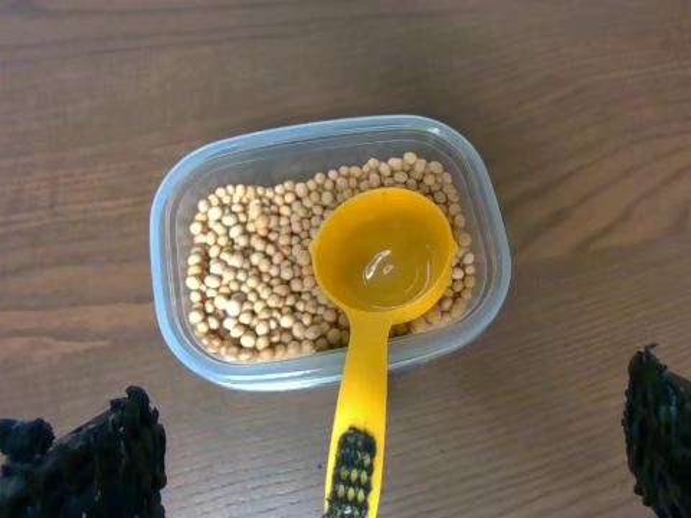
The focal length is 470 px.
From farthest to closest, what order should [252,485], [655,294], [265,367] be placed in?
[655,294], [252,485], [265,367]

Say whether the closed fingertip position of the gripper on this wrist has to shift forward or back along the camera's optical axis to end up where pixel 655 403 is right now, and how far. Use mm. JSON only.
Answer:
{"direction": "back", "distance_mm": 17}

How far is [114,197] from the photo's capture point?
0.972 feet

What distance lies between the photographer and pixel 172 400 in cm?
26.5

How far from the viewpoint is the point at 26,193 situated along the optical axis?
0.30 meters

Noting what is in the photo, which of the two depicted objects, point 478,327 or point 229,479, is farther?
point 229,479

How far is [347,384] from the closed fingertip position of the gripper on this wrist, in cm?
9.6

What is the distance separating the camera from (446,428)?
0.858 ft

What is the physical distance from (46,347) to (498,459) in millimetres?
262

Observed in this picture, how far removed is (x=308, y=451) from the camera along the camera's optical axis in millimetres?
259

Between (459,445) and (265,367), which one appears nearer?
(265,367)

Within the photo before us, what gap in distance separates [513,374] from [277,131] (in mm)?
190

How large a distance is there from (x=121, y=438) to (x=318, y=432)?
18.5 cm

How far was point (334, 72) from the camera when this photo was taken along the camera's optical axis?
1.059 feet

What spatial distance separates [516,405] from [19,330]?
287 millimetres

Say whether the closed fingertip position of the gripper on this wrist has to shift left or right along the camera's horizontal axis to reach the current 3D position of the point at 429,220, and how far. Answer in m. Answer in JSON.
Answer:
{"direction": "right", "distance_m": 0.034}

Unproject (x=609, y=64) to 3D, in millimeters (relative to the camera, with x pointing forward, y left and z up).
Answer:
(329, -195, 144)

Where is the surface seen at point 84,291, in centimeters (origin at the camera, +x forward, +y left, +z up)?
(28.1, 15.1, -1.9)

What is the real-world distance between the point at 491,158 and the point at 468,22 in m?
0.11

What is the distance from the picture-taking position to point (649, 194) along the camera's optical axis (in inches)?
11.87

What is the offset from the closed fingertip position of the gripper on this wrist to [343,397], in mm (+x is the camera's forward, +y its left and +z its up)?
(93, 7, -21)

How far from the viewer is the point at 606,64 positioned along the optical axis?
32.9cm

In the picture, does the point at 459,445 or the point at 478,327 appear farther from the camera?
the point at 459,445

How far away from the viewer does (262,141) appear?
227 mm

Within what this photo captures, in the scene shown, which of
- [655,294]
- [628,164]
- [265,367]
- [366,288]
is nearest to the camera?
[265,367]

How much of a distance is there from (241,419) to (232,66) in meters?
0.23

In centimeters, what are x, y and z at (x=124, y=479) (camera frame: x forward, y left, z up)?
(9.1, 4.2, -4.2)
